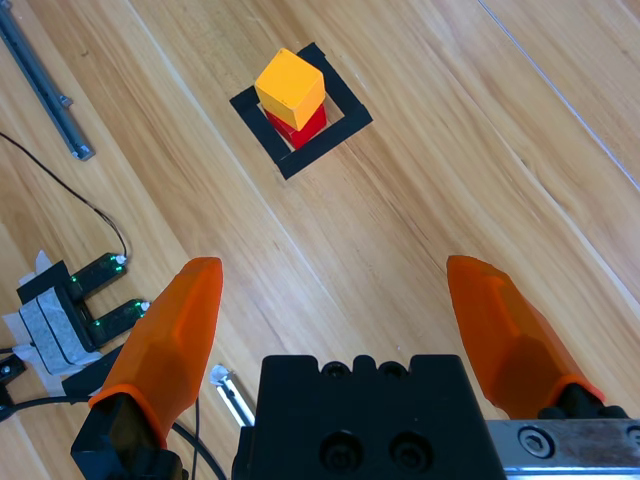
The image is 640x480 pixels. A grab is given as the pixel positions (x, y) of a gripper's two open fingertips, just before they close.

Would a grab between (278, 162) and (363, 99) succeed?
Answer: No

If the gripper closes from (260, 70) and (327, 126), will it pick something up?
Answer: Yes

